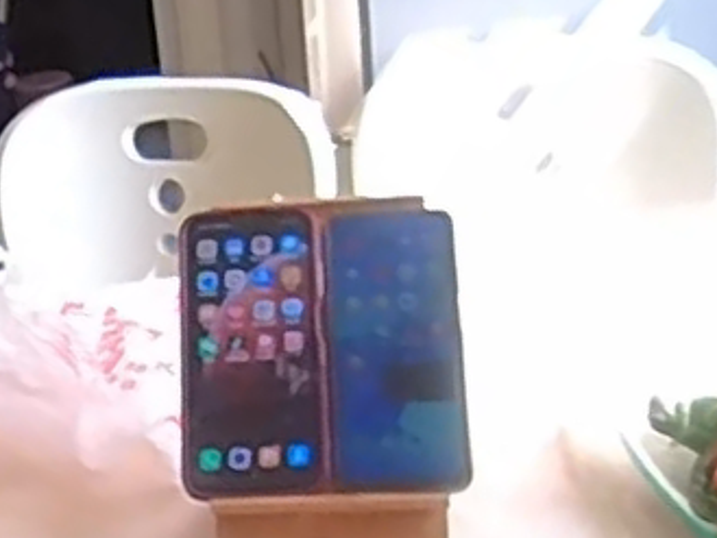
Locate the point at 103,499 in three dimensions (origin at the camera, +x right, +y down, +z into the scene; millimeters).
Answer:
(-151, 137, 744)

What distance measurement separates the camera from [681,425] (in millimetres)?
704

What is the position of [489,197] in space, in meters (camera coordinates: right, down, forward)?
(0.154, -0.085, 1.504)

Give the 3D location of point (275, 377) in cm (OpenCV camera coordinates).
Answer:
(-4.6, 6.0, 69.9)

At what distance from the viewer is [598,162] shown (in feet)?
4.842

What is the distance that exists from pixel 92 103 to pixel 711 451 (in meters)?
0.936

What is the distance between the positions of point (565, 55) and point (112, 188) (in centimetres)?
56.1

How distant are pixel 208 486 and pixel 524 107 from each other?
3.083 feet

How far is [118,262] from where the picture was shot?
143.1 centimetres

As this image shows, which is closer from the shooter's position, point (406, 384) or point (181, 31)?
point (406, 384)

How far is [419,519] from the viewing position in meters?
0.674

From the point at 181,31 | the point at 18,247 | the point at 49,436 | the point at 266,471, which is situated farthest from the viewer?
the point at 181,31

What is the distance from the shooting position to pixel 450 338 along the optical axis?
2.327ft

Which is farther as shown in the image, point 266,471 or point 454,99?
point 454,99

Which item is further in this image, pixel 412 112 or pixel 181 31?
pixel 181 31

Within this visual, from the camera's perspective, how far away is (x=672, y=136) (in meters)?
1.382

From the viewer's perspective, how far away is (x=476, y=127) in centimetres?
150.6

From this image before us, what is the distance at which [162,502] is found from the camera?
0.732 metres

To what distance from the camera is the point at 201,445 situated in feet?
2.251

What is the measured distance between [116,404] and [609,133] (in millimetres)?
881

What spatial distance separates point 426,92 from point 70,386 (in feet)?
2.642

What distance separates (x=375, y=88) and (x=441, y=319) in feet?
2.590

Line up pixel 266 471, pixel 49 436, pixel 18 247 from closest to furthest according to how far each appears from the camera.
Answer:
pixel 266 471 → pixel 49 436 → pixel 18 247
